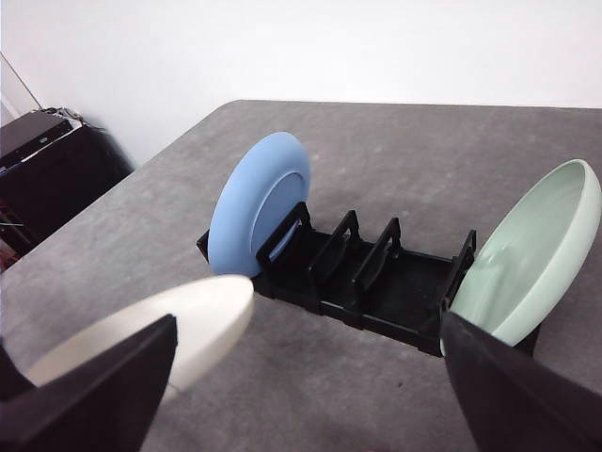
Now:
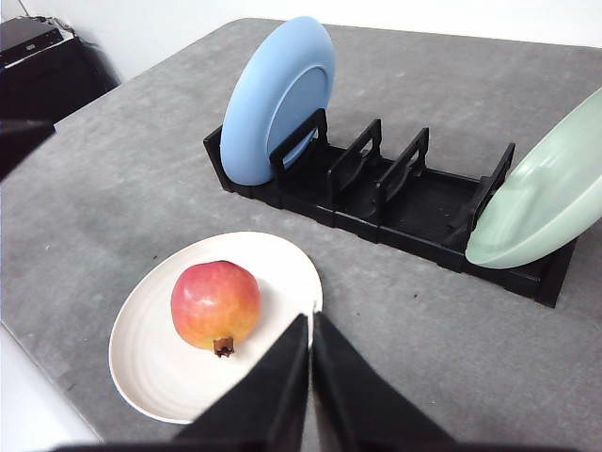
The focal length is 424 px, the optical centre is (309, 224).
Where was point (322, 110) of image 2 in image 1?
[302, 203]
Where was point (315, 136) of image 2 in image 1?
[299, 224]
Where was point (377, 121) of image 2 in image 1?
[352, 212]
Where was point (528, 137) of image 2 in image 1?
[497, 208]
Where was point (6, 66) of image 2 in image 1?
[22, 160]
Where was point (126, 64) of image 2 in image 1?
[133, 145]
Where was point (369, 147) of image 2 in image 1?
[348, 233]
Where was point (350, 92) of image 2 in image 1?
[333, 171]
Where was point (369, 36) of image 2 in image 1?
[348, 111]
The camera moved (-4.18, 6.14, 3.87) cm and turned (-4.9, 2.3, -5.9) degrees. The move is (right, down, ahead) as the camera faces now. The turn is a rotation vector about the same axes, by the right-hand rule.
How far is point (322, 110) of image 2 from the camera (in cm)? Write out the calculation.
Same point in image 1: (302, 203)
Lens distortion: small
With the camera's turn undone = (302, 203) rotated by (4.9, -2.3, 5.9) degrees = (289, 165)
Shift in y = 165 − 110 = 55 px
Pixels from centre = 165 − 224 = -59 px
Depth = (focal length × move down − pixels from centre × move ahead) ÷ shift = (424 × 6.14 − (-59) × 3.87) ÷ 55 = (2603.36 − (-228.33)) ÷ 55 = 2831.69 ÷ 55 = 51.5 cm
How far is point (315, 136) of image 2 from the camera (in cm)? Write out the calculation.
Same point in image 1: (299, 224)
Lens distortion: small
With the camera's turn undone = (299, 224) rotated by (4.9, -2.3, 5.9) degrees = (284, 186)
Shift in y = 186 − 136 = 50 px
Pixels from centre = 186 − 224 = -38 px
Depth = (focal length × move down − pixels from centre × move ahead) ÷ shift = (424 × 6.14 − (-38) × 3.87) ÷ 50 = (2603.36 − (-147.06)) ÷ 50 = 2750.42 ÷ 50 = 55.0 cm
